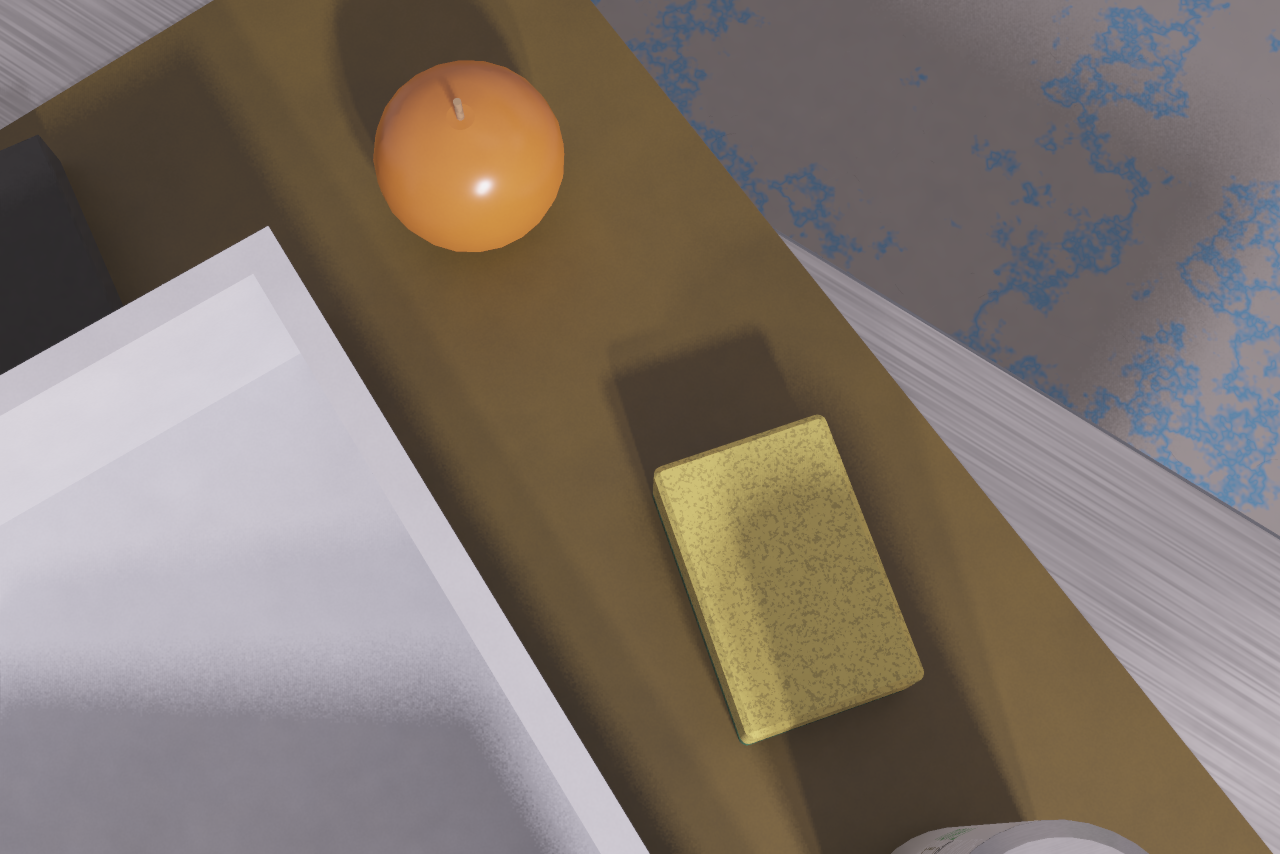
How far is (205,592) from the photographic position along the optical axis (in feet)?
1.63

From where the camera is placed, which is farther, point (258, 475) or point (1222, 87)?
point (1222, 87)

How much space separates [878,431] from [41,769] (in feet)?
0.94

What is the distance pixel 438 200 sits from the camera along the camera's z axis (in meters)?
0.48

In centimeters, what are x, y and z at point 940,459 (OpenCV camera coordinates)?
(9.9, 1.1, 51.2)

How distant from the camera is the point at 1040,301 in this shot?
123.4 centimetres

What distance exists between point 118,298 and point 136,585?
0.10 meters

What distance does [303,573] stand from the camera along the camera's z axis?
0.50 m

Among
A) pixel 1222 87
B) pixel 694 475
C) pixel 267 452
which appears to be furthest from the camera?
pixel 1222 87

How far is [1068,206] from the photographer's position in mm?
1256

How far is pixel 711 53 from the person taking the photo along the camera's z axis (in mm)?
1290

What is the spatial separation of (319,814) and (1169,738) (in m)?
0.27

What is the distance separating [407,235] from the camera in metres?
0.53

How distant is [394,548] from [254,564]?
4.5cm

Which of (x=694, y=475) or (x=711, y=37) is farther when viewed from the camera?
(x=711, y=37)

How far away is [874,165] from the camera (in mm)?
1264

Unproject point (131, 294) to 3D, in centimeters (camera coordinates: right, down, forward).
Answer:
(-17.2, -4.5, 52.5)
